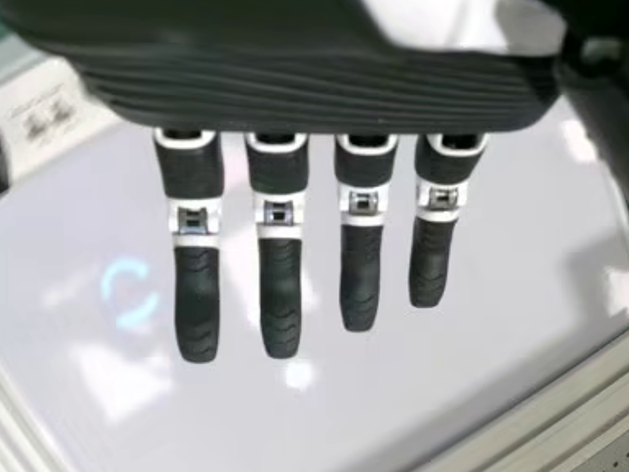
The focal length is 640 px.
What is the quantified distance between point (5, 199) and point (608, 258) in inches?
24.86

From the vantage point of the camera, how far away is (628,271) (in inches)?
27.44

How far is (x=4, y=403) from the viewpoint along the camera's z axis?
0.563m

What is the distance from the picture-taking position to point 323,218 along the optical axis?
0.603 meters

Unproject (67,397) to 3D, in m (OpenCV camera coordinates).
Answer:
(-0.237, 0.153, 0.575)

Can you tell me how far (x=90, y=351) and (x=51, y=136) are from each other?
0.205 m

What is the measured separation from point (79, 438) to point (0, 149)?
0.965 ft

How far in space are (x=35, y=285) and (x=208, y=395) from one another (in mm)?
196

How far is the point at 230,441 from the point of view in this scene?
2.038ft

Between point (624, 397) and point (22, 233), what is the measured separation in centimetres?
67.5

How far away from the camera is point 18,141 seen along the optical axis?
1.572 feet

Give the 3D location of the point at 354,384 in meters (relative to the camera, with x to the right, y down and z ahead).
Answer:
(0.040, 0.151, 0.640)

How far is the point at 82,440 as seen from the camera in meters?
0.586

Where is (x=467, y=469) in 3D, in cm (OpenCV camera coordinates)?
(16.8, 25.8, 66.3)

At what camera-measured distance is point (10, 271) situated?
538mm

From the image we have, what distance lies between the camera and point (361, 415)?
0.648 meters

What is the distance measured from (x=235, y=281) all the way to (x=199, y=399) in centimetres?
12.4

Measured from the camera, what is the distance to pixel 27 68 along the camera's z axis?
440 millimetres
